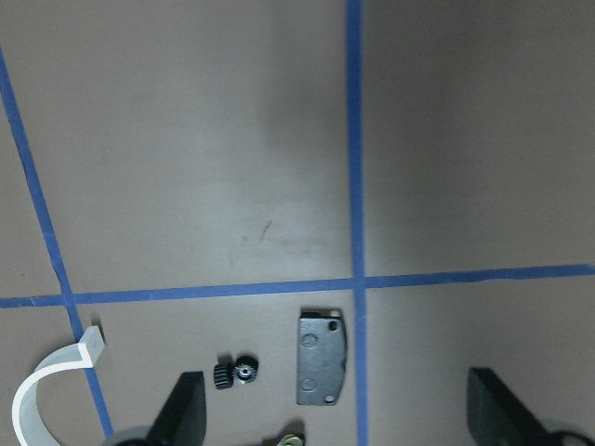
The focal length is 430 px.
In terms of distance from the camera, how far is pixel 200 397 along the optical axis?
141 millimetres

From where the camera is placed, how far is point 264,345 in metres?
0.370

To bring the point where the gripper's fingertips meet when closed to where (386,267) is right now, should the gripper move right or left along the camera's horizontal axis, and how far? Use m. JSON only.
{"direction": "right", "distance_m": 0.056}

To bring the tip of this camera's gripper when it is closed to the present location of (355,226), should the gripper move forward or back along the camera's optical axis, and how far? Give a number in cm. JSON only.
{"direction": "forward", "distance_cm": 16.9}

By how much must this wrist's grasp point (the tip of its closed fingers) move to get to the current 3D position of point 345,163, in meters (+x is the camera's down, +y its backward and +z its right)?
(-0.101, -0.152, 0.020)

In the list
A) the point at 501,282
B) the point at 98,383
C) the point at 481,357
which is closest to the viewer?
the point at 501,282

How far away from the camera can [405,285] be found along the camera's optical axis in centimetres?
34.5

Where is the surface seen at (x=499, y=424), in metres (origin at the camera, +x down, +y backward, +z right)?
(0.056, -0.121, 0.056)

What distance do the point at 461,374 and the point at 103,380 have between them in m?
0.318

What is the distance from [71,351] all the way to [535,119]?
40.8cm

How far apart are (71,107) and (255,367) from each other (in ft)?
0.816

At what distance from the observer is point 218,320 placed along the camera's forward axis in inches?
14.28

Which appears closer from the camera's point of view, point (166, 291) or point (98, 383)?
point (166, 291)

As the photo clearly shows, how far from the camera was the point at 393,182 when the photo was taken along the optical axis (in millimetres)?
316

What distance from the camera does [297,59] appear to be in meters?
0.288

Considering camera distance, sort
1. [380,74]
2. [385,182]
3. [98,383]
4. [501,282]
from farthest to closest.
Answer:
1. [98,383]
2. [501,282]
3. [385,182]
4. [380,74]

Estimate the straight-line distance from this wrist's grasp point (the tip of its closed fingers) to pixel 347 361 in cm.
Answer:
22.2

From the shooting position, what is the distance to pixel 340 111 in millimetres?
299

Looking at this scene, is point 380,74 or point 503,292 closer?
point 380,74

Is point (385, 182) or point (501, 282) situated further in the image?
point (501, 282)

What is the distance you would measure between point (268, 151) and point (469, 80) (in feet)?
0.477

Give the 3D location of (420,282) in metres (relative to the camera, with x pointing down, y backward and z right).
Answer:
(0.046, -0.344, 0.096)

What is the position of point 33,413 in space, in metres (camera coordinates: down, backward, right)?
(0.175, -0.398, -0.248)

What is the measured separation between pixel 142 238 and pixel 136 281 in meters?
0.039

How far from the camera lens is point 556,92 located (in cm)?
28.9

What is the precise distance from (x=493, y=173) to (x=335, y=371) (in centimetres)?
20.2

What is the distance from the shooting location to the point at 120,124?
30.8 cm
